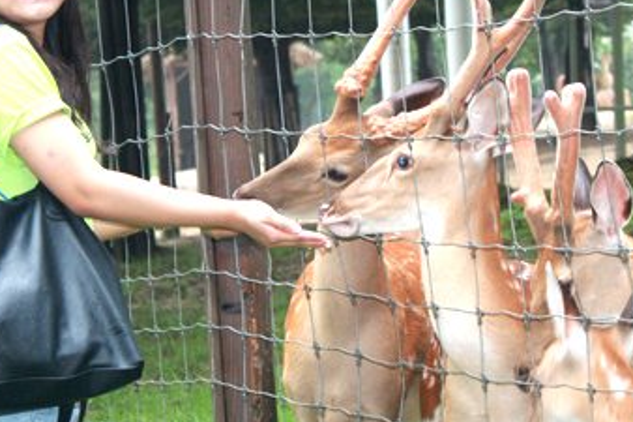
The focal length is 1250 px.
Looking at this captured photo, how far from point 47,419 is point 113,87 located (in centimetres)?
922

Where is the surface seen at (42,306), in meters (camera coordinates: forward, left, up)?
(2.21, 0.48, -0.17)

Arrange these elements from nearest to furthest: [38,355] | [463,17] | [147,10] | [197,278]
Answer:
[38,355] < [197,278] < [463,17] < [147,10]

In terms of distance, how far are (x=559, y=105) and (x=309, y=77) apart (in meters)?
45.2

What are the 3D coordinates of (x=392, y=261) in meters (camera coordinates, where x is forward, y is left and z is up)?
(4.05, -0.25, -0.16)

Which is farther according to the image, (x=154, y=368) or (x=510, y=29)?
(x=154, y=368)

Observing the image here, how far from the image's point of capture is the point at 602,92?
2036 cm

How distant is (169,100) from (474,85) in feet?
40.0

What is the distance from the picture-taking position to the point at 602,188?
342cm

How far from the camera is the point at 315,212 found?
363cm

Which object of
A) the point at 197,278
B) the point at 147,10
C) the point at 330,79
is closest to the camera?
the point at 197,278

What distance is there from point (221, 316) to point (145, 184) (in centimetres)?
92

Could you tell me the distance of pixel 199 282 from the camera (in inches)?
427

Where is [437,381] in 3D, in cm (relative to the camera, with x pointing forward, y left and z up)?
(379, -37, -52)

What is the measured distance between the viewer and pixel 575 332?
10.2ft

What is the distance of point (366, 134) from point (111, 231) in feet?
3.75

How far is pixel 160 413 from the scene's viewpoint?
679 centimetres

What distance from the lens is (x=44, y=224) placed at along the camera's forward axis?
2278mm

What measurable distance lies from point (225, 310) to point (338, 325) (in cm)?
57

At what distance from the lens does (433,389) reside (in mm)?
3778

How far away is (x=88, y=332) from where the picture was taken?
223 centimetres

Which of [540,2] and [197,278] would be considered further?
[197,278]
